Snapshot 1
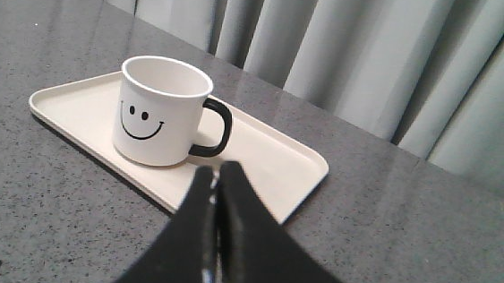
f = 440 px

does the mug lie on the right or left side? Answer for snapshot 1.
Left

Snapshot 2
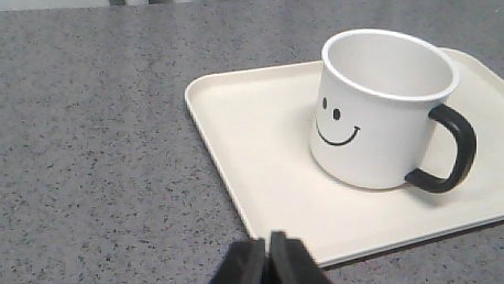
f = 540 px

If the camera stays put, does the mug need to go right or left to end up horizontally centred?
Left

